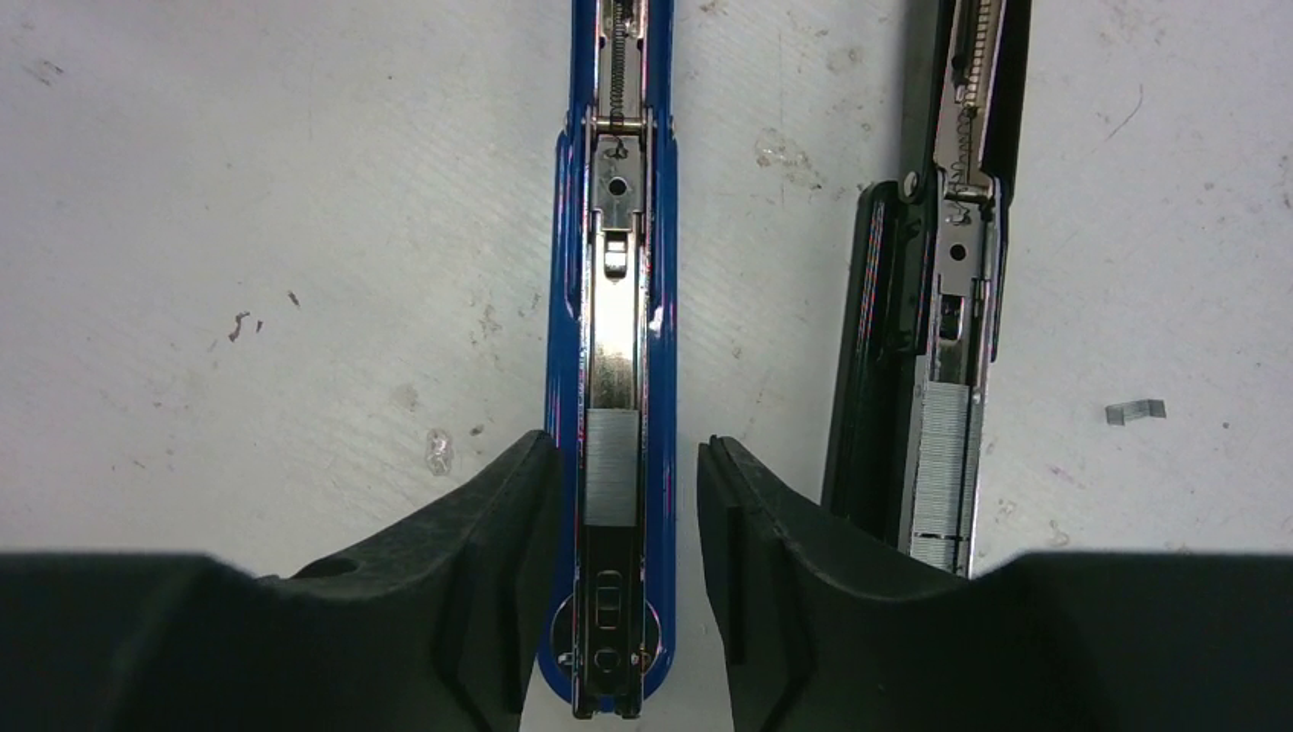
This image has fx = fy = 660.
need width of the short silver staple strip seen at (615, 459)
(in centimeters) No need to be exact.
1 centimeter

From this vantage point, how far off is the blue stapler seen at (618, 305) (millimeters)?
152 millimeters

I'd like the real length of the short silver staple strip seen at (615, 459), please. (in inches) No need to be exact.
1 inch

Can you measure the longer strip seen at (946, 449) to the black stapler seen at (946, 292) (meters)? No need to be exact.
0.04 meters

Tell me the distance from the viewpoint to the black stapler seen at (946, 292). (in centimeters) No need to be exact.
16 centimeters

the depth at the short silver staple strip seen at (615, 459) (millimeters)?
150 millimeters

